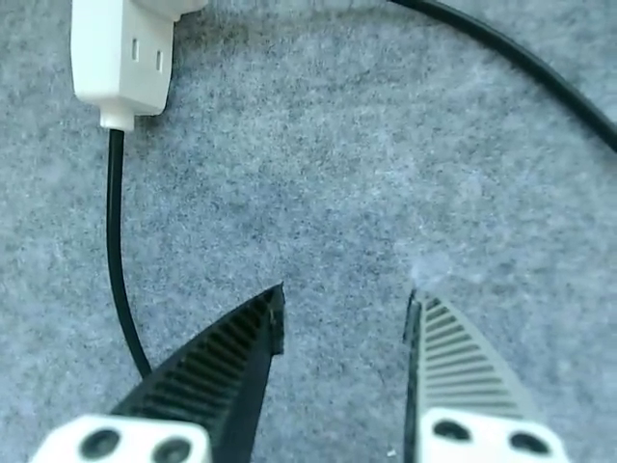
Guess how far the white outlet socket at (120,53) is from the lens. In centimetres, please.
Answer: 13.9
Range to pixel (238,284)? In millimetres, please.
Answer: 160
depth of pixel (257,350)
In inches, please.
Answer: 4.2
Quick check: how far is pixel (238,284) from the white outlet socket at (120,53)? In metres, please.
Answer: 0.086
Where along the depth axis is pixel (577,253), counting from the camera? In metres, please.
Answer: 0.125
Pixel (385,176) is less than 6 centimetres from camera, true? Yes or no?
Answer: No
